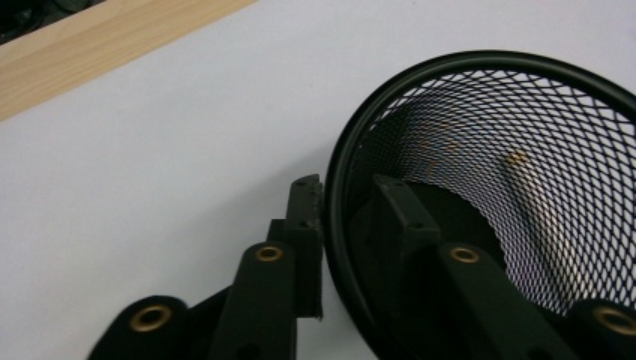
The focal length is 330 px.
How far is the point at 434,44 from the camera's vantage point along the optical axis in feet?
0.702

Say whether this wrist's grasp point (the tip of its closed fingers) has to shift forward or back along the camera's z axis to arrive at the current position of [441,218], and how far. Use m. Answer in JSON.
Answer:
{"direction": "forward", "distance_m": 0.061}

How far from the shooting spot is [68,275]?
6.72 inches

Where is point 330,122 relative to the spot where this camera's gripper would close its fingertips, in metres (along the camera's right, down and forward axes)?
(-0.002, -0.042, 0.083)

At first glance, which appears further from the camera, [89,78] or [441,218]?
[89,78]

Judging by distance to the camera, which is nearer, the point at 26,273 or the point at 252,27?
the point at 26,273

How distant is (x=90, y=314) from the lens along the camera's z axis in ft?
0.536

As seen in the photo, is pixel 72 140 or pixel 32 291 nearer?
pixel 32 291

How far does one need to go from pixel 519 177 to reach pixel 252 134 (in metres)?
0.147

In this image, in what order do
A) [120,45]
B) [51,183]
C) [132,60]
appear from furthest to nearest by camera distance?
1. [120,45]
2. [132,60]
3. [51,183]

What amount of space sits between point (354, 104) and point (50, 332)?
0.663ft

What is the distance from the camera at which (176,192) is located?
184 millimetres

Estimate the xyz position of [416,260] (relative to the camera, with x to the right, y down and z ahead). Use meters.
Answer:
(0.023, 0.018, 0.075)

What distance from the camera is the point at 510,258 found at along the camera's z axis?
166 millimetres

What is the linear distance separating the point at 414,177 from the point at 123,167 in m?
0.169

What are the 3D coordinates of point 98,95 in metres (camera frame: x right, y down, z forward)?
(-0.144, -0.056, 0.212)

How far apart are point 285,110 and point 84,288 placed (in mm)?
146

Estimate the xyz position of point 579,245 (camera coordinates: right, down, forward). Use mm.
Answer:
(124, 31, 153)

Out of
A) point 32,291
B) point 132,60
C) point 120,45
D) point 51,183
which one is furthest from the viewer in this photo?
point 120,45

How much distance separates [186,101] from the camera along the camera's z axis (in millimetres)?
206

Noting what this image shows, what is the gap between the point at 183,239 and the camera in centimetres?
17.5

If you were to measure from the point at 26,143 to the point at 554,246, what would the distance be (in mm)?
304

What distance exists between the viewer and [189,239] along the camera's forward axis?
0.572ft

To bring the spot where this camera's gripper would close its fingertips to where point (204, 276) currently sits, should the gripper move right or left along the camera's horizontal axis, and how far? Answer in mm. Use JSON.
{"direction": "left", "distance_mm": 68}

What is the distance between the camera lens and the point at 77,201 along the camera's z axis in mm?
185

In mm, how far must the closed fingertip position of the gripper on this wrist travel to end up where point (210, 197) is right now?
98

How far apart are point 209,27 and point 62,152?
124 millimetres
